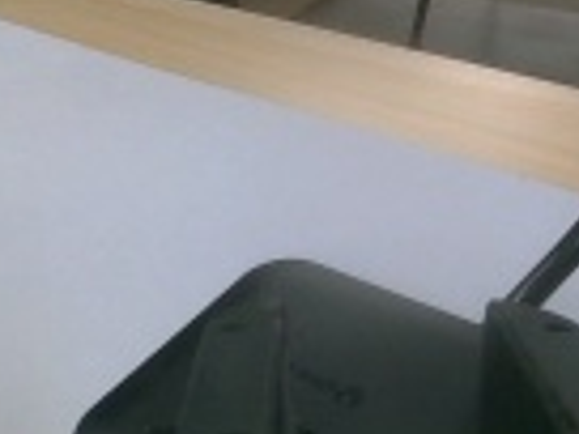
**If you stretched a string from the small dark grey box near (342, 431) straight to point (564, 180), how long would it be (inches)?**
Around 8.5 in, point to point.

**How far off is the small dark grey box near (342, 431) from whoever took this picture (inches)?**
Estimated at 5.4 in.

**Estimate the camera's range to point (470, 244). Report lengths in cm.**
It's about 26.8 cm away.

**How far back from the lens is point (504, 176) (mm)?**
296 mm or so.

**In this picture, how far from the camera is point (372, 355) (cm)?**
The depth is 15.0 cm.

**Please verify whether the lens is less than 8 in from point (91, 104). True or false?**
false

